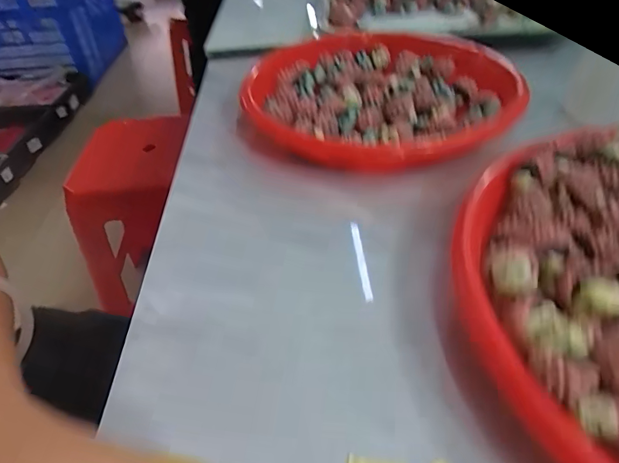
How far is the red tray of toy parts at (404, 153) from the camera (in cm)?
31.6
